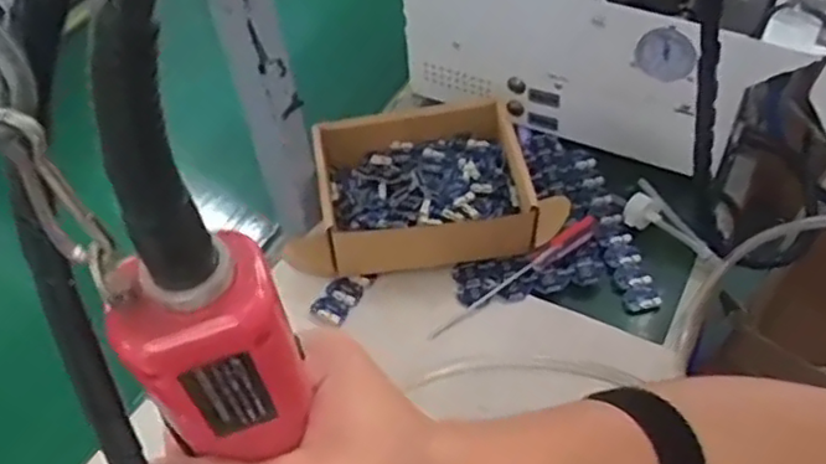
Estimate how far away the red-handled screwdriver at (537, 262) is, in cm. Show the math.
Edges: (430, 339), (595, 221)
Physical size across the view ≈ 16.2 cm
Size in pixels = √((595 - 430)² + (339 - 221)²) = 203 px
Focal length ≈ 750 px
Distance from the camera = focal length × physical size / size in pixels = 750 × 16.2 / 203 = 59.9 cm
